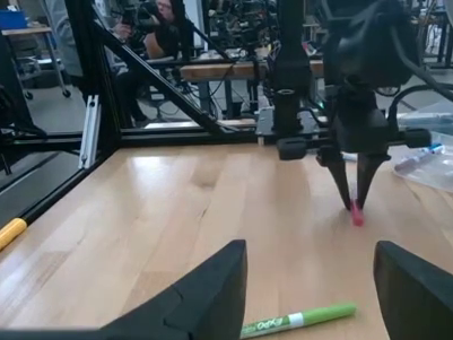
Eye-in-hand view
[INFO] the green marker at (298, 322) distance (gripper tips) (cm): 20.8
